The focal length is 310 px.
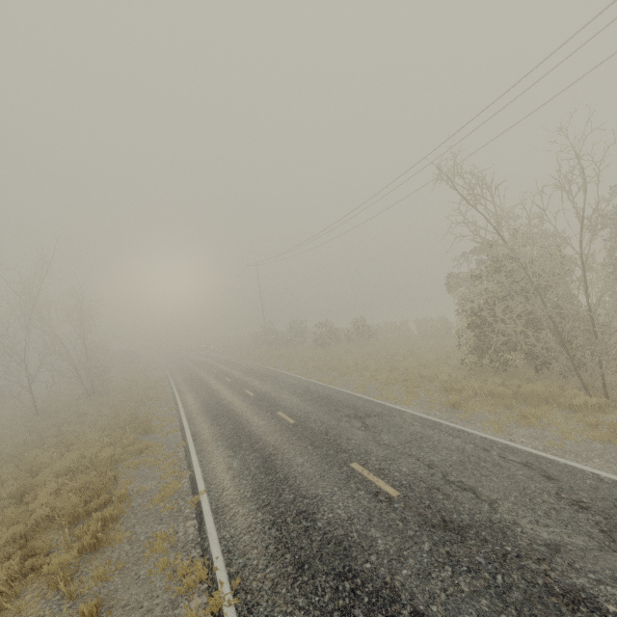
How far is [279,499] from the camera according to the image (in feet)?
23.7

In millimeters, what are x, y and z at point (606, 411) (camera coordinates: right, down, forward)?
(8644, 2975, 8938)

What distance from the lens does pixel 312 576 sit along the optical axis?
5.01 m

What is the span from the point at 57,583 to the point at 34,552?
1.77m

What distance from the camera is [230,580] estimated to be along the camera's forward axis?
5.30 metres

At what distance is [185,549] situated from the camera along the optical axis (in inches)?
254

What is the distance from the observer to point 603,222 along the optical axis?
43.2 feet

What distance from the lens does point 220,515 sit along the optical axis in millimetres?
7152

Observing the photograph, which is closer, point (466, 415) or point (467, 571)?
point (467, 571)

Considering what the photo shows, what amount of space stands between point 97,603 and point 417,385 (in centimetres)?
1256

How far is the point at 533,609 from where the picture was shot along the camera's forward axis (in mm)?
3891

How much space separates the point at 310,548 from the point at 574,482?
530cm

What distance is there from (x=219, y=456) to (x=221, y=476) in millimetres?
1425

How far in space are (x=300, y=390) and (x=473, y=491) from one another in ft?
35.6

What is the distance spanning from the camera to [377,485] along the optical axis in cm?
700

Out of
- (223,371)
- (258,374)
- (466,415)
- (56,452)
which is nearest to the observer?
(466,415)

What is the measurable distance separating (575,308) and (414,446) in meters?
6.72

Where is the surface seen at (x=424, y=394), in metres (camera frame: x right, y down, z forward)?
(4.86, 3.61, 12.91)

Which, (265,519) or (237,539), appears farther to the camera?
(265,519)

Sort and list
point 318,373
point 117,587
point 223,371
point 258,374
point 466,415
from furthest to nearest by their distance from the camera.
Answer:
point 223,371, point 258,374, point 318,373, point 466,415, point 117,587

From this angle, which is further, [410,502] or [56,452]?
[56,452]

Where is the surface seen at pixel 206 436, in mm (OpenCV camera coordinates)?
(-4072, 5114, 12352)

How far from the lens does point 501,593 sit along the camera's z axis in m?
4.16
